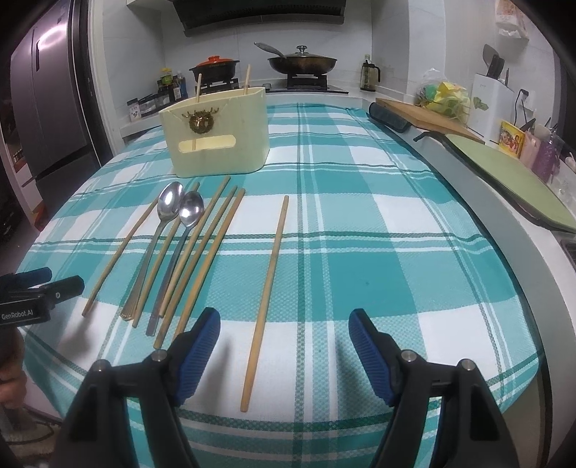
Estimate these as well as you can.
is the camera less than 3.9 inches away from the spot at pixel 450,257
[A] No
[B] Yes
A

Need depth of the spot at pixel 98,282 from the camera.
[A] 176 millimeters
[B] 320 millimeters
A

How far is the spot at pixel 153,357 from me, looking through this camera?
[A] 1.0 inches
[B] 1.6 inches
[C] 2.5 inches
C

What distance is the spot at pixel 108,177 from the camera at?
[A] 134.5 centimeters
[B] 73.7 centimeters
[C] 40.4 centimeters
C

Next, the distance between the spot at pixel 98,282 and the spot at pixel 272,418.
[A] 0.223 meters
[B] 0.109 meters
A

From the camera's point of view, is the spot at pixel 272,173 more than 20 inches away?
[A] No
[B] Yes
A

